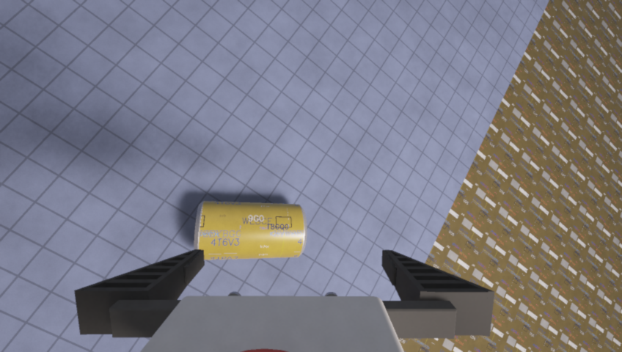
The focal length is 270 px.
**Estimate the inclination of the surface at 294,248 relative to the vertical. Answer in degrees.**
57°

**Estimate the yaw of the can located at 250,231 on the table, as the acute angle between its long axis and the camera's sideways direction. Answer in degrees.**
2°

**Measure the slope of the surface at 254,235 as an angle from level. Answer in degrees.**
4°

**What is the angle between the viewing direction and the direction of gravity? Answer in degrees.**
18°

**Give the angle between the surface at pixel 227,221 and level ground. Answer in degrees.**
23°

